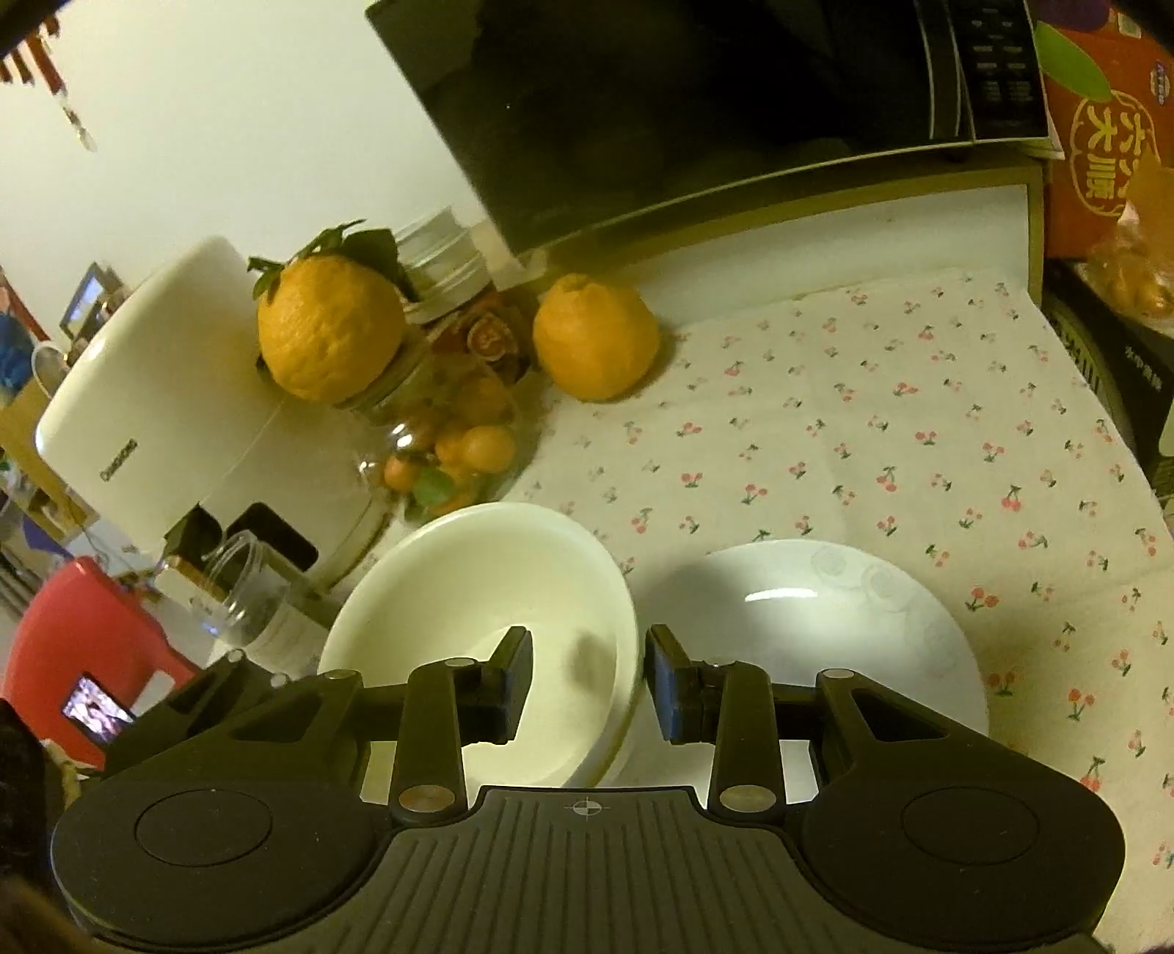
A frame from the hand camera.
Which side edge of the image is the white plate near (792, 607) close to, right or left? Return JSON. Answer: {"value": "right"}
If the jar near (258, 604) and the large orange near (596, 339) swapped places, on which side of the jar near (258, 604) would the large orange near (596, 339) then be in the image, left or right? Return JSON. Answer: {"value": "left"}
Suppose you stand behind the camera facing the same way. Which shoulder, left or right, is the white plate near (792, 607) closer to? Return JSON. Answer: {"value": "right"}
Slicing the image top to bottom at a point between the jar near (258, 604) and the large orange near (596, 339), would the jar near (258, 604) be in the left or right half? Return JSON. Answer: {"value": "left"}
